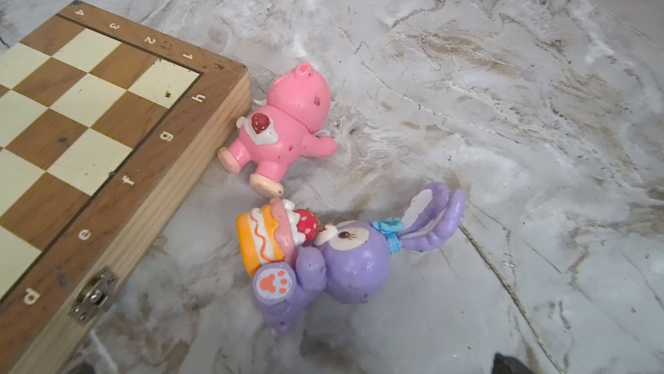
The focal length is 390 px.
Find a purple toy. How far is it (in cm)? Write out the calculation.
Location: (342, 265)
Opposite edges: (256, 299), (461, 217)
Size in the image = √((461 - 256)² + (299 - 217)²) = 221 px
Actual size ≈ 8.1 cm
Depth = focal length × actual size / size in the image = 390 × 8.1 / 221 = 14.3 cm
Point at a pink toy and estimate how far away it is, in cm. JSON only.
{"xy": [280, 127], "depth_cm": 18.5}
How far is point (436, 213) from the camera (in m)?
0.17
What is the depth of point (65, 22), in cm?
22.1
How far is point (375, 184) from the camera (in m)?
0.20
